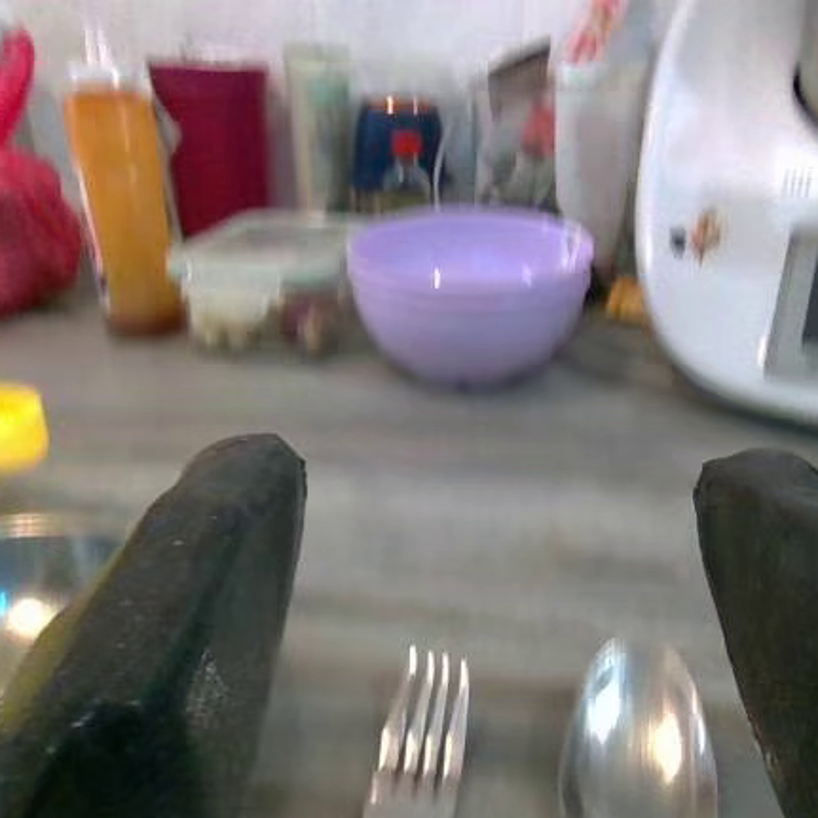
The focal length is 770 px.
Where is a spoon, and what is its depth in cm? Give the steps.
Location: (638, 769)
Edge pixels: (560, 774), (716, 774)
Size in pixels = 716 - 560 = 156 px
Actual size ~ 4.1 cm
Depth = focal length * actual size / size in pixels = 770 * 4.1 / 156 = 20.2 cm
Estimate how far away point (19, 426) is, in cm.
28.1
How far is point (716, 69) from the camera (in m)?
0.447
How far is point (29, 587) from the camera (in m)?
0.256
